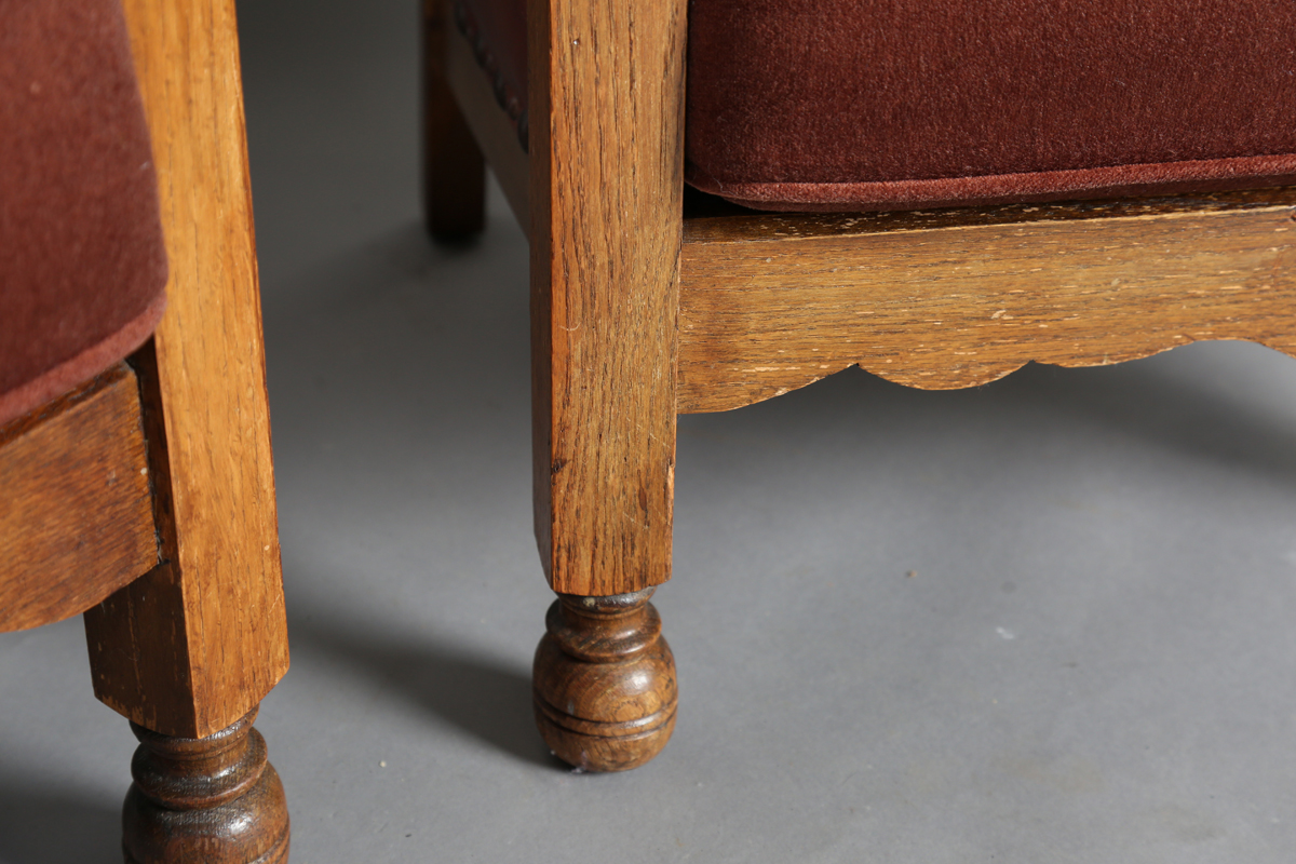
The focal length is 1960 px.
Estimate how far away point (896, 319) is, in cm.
69.2
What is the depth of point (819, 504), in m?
0.90
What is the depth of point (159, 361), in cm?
58.5
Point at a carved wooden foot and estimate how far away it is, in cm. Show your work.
Position in the image: (604, 682)
Edges: (601, 597), (609, 770)
Size in the image = sqrt((609 - 601)^2 + (770 - 597)^2) = 173 px
True size: about 6.3 cm
Distance = focal length * true size / size in the image = 1960 * 6.3 / 173 = 71.4 cm
